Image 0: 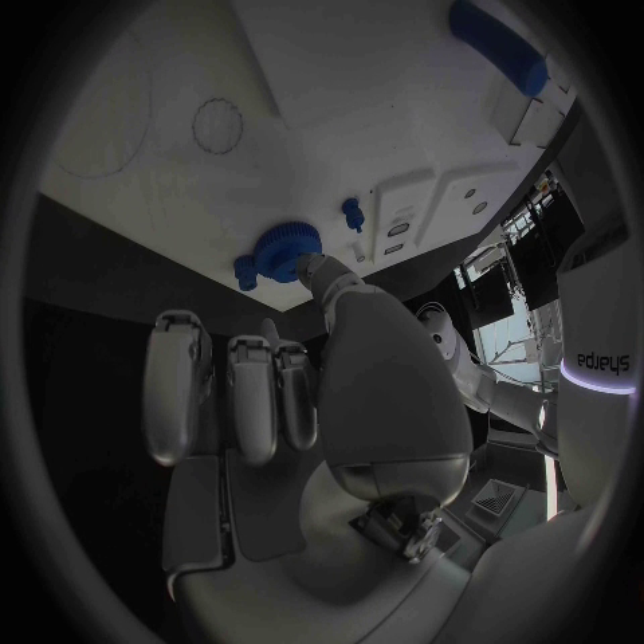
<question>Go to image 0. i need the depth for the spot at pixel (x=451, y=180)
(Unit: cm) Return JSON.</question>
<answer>{"value_cm": 11.1}</answer>
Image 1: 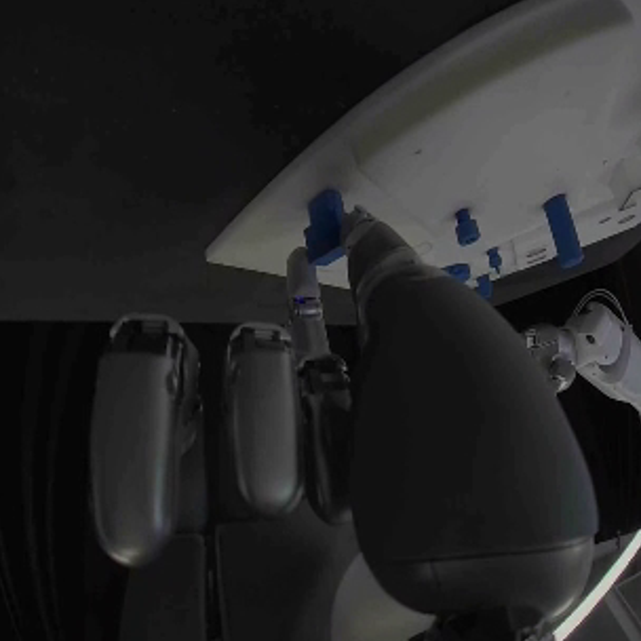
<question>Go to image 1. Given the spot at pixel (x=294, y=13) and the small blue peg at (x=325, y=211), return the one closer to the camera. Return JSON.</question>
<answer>{"value": "spot at pixel (x=294, y=13)"}</answer>
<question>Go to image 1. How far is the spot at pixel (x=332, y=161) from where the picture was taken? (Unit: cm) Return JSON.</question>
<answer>{"value_cm": 11.4}</answer>
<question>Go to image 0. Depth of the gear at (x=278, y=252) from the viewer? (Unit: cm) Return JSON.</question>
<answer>{"value_cm": 13.5}</answer>
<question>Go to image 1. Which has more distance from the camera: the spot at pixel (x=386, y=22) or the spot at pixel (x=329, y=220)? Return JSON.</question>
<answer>{"value": "spot at pixel (x=329, y=220)"}</answer>
